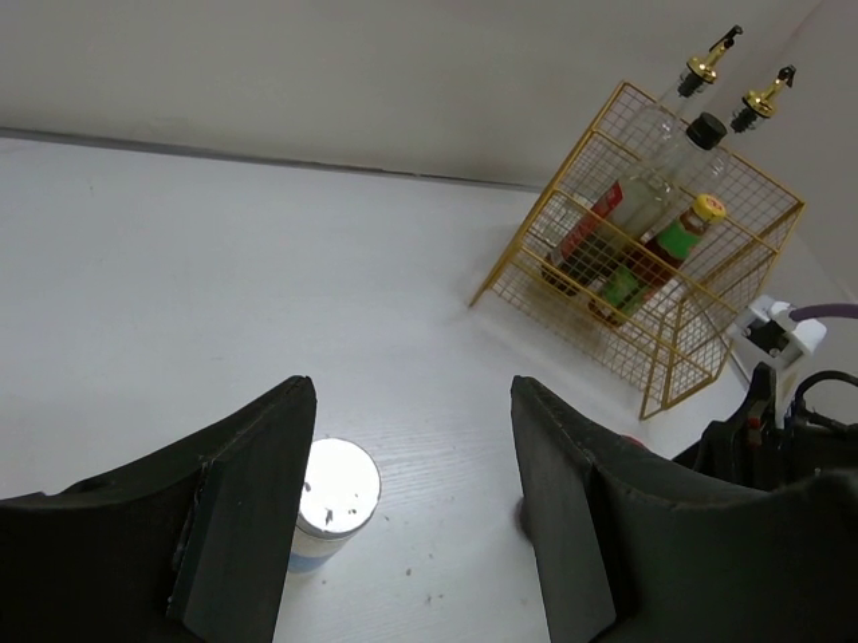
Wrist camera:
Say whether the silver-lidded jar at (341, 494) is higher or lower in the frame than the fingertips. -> lower
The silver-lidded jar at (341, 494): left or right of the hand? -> left
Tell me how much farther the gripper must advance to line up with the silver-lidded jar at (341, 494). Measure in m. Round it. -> 0.03 meters
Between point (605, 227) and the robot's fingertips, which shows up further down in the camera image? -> the robot's fingertips
